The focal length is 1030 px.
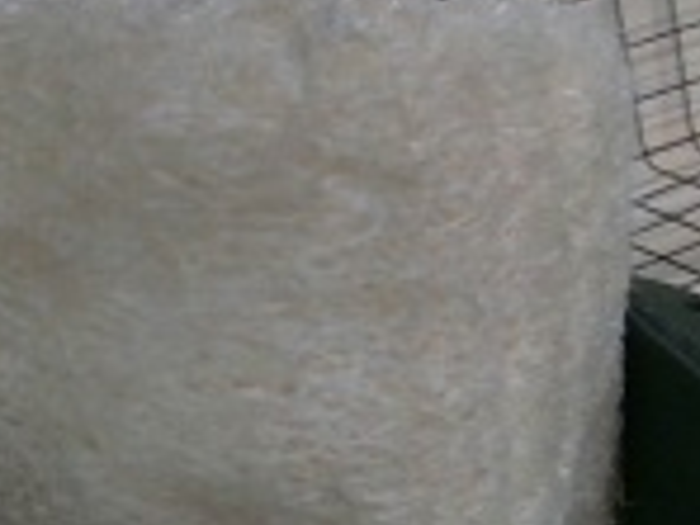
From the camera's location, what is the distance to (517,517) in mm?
78

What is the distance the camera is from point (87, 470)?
0.072 m

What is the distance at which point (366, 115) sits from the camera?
71mm

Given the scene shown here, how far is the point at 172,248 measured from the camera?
0.071 metres

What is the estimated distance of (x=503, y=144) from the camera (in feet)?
0.247

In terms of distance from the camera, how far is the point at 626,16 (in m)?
0.250

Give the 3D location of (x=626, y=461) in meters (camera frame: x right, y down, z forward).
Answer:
(0.023, 0.017, 0.094)

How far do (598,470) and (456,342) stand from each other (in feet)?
0.070

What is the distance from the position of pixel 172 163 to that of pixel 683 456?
4.7cm

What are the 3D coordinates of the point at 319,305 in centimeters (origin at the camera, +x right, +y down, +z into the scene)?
(-0.2, 0.3, 7.3)

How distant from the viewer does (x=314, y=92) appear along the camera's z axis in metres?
0.069

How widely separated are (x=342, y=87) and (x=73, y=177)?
2.0 centimetres

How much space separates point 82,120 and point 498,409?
3.6 cm

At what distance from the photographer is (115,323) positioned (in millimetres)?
72

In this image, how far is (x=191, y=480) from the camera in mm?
72

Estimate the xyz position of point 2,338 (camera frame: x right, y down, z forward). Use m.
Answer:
(-0.026, 0.006, 0.073)
